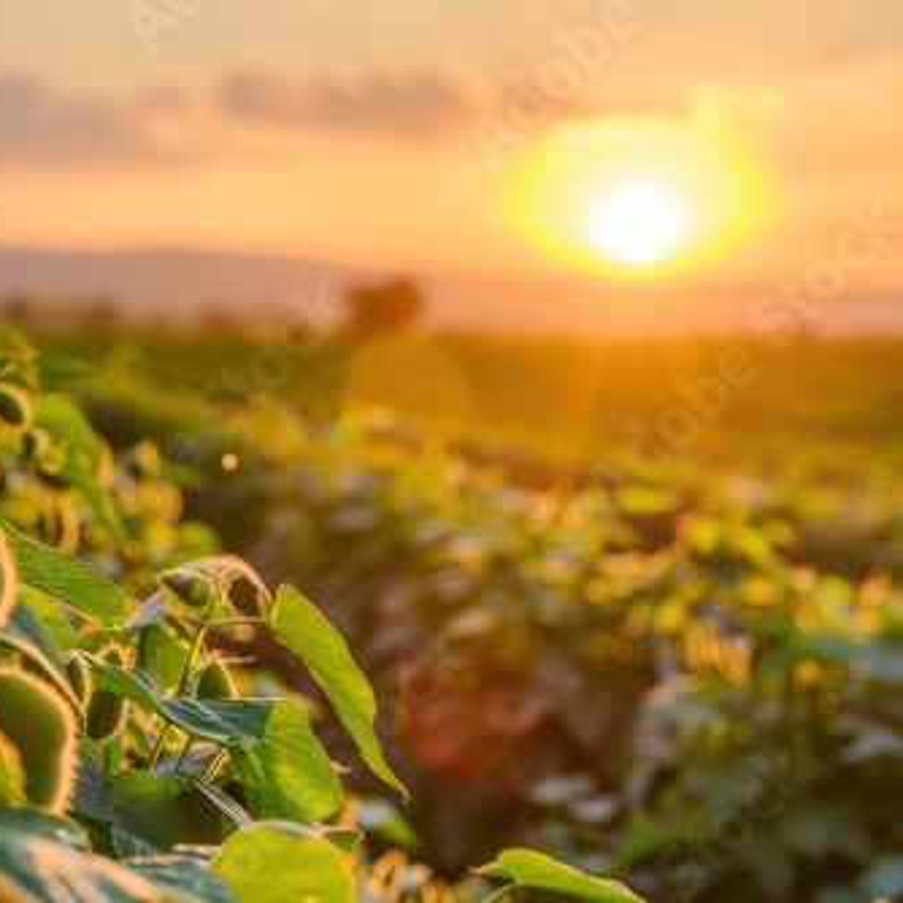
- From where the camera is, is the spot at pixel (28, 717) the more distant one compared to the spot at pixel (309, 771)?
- No
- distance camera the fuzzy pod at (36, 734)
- 27.6 inches
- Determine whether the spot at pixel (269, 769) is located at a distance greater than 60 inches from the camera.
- No
